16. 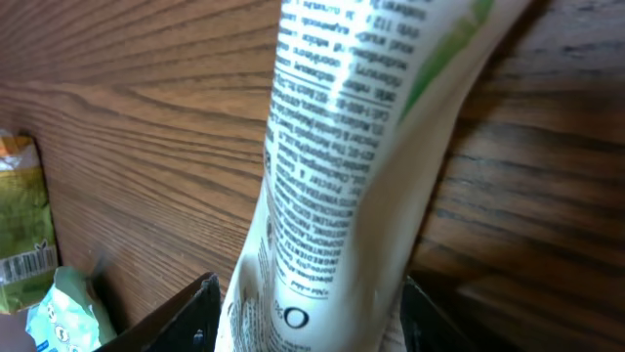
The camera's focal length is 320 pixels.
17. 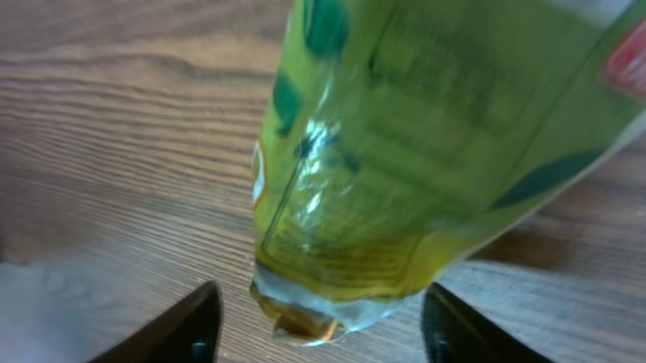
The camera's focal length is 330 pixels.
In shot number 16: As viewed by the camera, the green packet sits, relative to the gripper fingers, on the left.
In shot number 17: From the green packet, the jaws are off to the left as seen in the photo.
